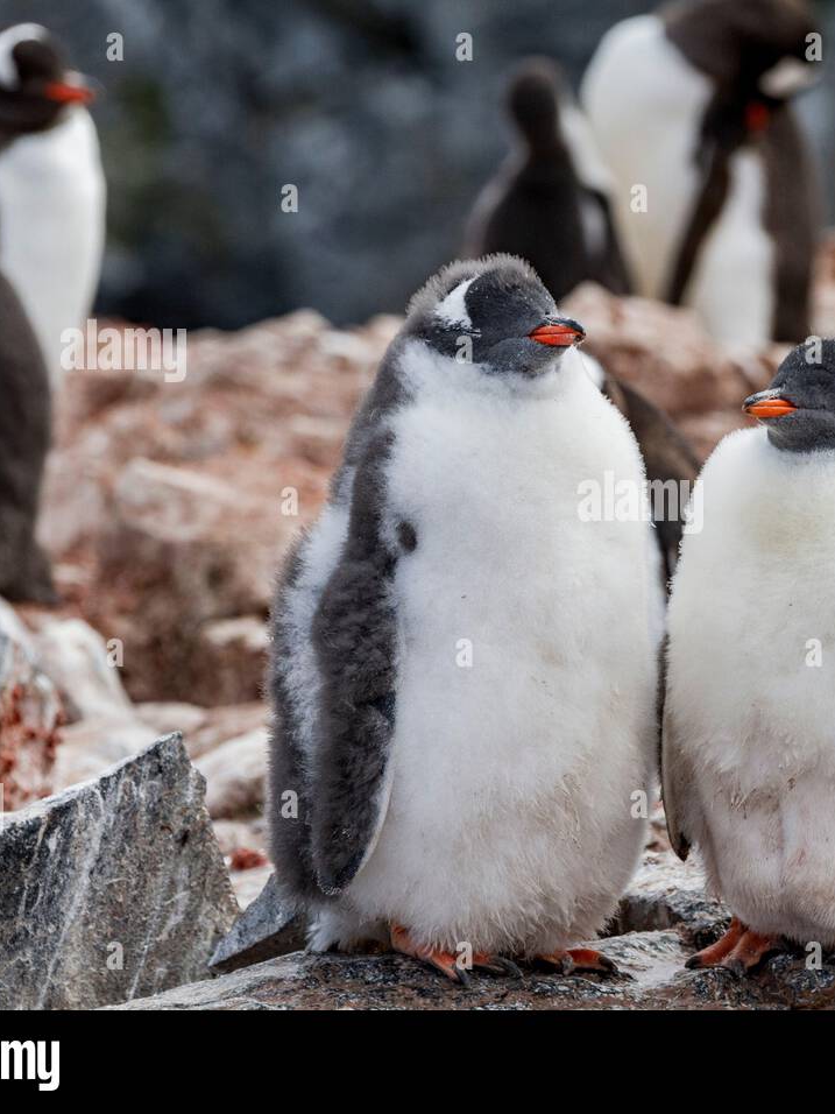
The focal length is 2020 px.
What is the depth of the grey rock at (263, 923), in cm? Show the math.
Edges: (280, 883), (211, 970)
Physical size ≈ 19.9 cm
Apparent size = sqrt((280 - 211)^2 + (970 - 883)^2) = 111 px
Depth = focal length * physical size / apparent size = 2020 * 19.9 / 111 = 362.1 cm
